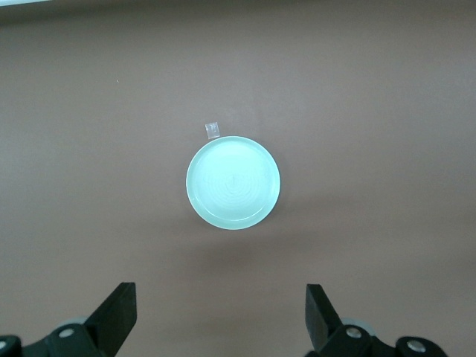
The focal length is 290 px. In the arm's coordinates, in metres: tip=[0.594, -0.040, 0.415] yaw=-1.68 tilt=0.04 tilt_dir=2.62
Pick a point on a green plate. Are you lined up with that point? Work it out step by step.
Green plate: at (233, 184)
Spot straight below the gripper: (238, 187)
Offset right in the image ≈ -0.009 m
Offset up in the image ≈ 0.007 m
Image right, in the arm's axes = (cos(yaw), sin(yaw)) = (cos(-1.68), sin(-1.68)) = (-0.109, -0.994)
Image up, in the arm's axes = (-sin(yaw), cos(yaw)) = (0.994, -0.109)
Move = offset right × image right + offset up × image up = -0.009 × (-0.109, -0.994) + 0.007 × (0.994, -0.109) = (0.008, 0.008) m
Target = tip + move = (0.594, -0.040) + (0.008, 0.008) = (0.602, -0.032) m
Length of the move = √(0.008² + 0.008²) = 0.011 m
Lined up (within 0.02 m)? 0.011 < 0.02, so yes
